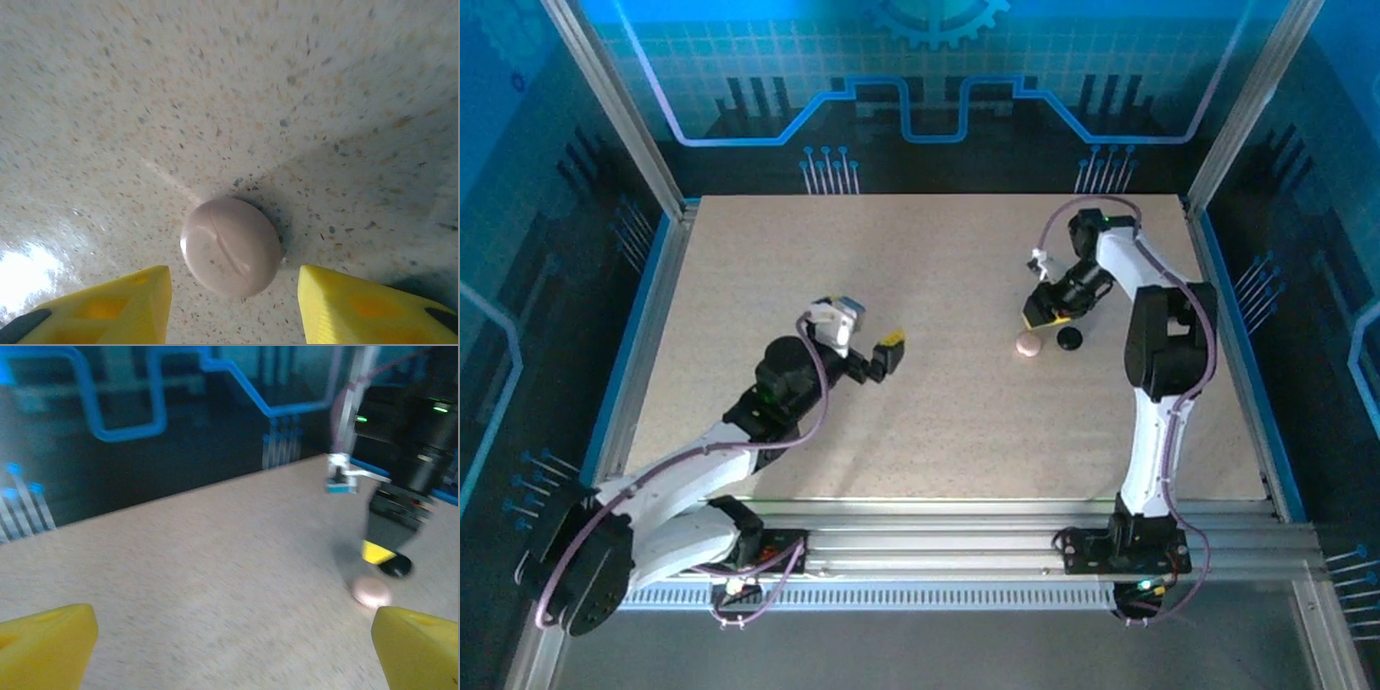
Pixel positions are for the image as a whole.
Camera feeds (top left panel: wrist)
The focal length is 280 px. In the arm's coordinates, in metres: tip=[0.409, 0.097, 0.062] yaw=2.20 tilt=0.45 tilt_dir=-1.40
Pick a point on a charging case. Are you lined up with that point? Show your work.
Charging case: at (230, 246)
Spot straight below the gripper: (262, 238)
Error right in the picture ≈ -0.012 m
Error up in the picture ≈ -0.005 m
Picture right, in the arm's axes = (cos(yaw), sin(yaw)) = (cos(2.20), sin(2.20)) = (-0.589, 0.808)
Picture up, in the arm's axes = (-sin(yaw), cos(yaw)) = (-0.808, -0.589)
Move = error right × picture right + error up × picture up = -0.012 × (-0.589, 0.808) + (-0.005) × (-0.808, -0.589) = (0.011, -0.007) m
New position = tip + move = (0.409, 0.097) + (0.011, -0.007) = (0.420, 0.090) m
Distance to move = √(0.011² + (-0.007)²) = 0.013 m
Lined up (within 0.02 m)? 0.013 < 0.02, so yes
